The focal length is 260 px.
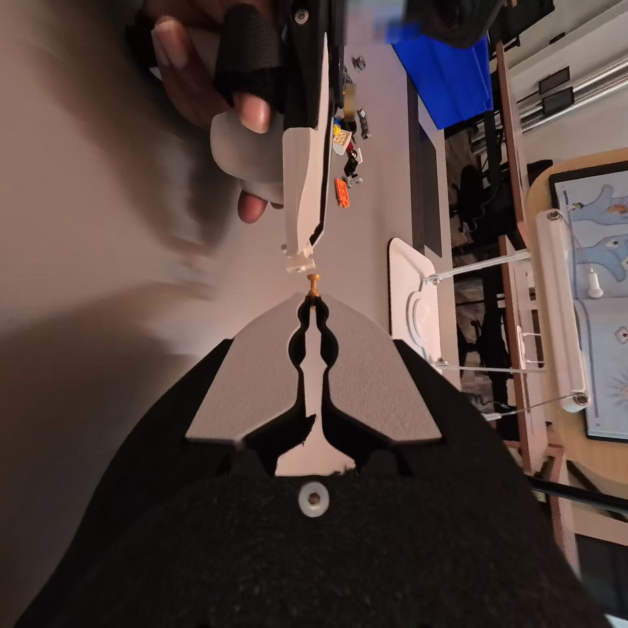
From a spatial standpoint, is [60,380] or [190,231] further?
[190,231]

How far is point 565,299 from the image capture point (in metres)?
0.266

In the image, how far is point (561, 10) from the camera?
3.468 metres

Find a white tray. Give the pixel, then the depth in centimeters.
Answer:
[414,299], 39.6 centimeters

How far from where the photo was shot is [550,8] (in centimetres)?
267.1

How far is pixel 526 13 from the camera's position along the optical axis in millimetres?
2700

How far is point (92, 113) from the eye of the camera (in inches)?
5.59

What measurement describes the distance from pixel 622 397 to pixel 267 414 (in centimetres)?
35.6

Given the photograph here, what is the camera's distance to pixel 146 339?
0.149 metres

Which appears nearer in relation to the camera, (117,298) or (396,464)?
(396,464)

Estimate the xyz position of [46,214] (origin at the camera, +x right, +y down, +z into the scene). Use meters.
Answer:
(-0.127, -0.047, 0.125)

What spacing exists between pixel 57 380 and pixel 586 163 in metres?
0.496

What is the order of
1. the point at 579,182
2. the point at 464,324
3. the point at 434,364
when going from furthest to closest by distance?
1. the point at 464,324
2. the point at 434,364
3. the point at 579,182

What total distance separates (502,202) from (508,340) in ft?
2.629

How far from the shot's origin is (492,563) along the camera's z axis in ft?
0.137

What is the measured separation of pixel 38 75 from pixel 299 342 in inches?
7.18

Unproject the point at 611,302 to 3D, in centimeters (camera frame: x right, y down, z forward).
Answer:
(29.5, -1.1, 26.1)

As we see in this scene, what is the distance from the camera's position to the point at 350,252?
0.303 meters
